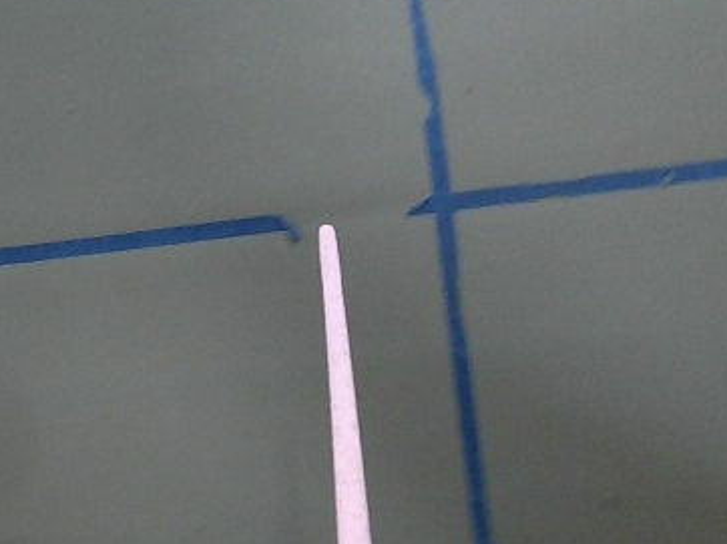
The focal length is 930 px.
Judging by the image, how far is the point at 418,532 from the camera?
0.505 m

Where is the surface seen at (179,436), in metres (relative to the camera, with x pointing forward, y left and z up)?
(0.505, 0.102, -0.091)

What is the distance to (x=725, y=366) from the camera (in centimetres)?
49.7

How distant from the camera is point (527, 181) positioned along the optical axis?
49.4 centimetres

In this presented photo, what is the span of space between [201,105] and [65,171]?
0.084m

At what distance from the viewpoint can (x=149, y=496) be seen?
508mm

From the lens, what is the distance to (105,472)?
50.8 cm

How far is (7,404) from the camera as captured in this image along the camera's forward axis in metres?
0.507

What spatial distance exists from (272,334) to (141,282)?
7.7cm

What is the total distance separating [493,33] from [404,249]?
12.0 cm

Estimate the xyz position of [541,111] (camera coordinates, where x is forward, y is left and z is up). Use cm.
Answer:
(49.2, -9.1, 8.3)

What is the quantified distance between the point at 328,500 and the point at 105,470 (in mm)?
126

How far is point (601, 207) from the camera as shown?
0.494 meters

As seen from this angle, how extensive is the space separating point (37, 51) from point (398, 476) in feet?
0.996

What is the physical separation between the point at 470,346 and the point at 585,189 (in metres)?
0.100

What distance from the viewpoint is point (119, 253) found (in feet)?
1.645

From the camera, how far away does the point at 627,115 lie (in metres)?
0.491

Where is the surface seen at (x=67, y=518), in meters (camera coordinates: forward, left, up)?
(0.510, 0.167, -0.140)
